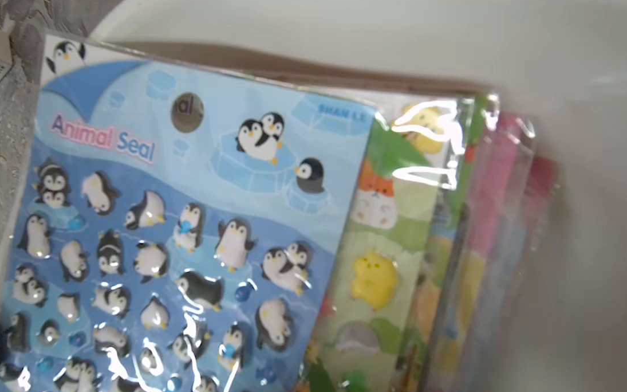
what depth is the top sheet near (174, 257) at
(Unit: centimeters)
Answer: Depth: 9.6 centimetres.
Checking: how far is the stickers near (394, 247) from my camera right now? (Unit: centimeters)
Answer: Roughly 8.6 centimetres from the viewpoint.
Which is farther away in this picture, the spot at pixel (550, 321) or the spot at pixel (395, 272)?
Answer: The farther one is the spot at pixel (550, 321).
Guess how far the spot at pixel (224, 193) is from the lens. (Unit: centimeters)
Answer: 9.5 centimetres from the camera.
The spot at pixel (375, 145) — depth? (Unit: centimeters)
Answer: Estimated at 8.8 centimetres.
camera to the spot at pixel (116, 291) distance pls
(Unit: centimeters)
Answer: Close to 9.7 centimetres.
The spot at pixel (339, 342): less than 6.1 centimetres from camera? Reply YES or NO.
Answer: NO
